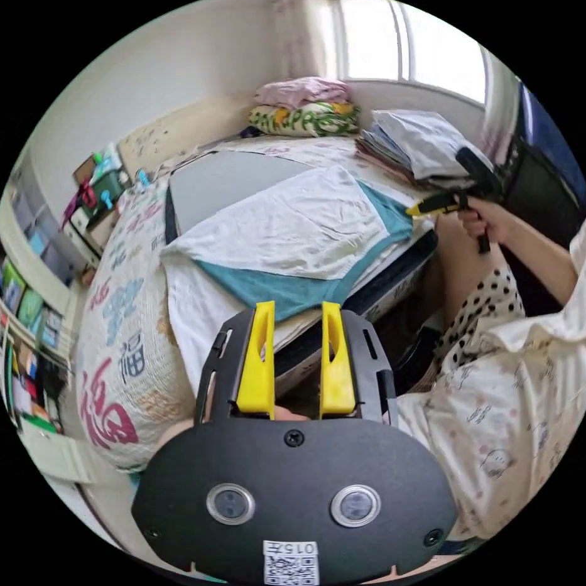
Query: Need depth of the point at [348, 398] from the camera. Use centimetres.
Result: approx. 6.1 cm
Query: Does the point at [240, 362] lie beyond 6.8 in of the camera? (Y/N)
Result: N
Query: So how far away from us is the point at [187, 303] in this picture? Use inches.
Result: approx. 11.9 in
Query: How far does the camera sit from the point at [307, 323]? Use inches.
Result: approx. 9.7 in
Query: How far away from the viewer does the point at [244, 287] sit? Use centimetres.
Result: approx. 28.8 cm
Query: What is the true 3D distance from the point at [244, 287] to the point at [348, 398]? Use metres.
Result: approx. 0.255 m
